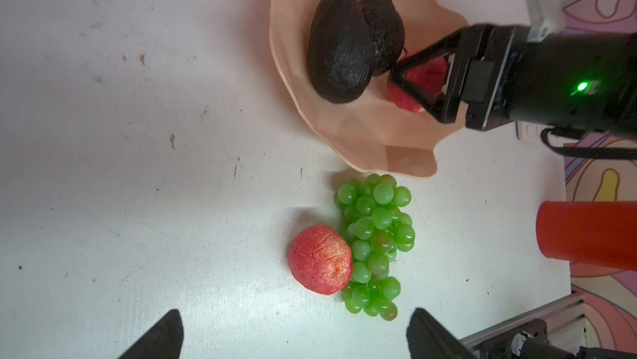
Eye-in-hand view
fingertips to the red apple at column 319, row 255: 4.7 inches.
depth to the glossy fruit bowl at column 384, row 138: 11.1 inches.
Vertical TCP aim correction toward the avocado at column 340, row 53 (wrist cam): Up.
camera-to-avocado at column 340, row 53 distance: 8.6 inches.
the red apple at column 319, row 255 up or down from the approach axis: Down.
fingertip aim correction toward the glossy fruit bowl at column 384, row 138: 4.2 inches right, 0.1 inches up.
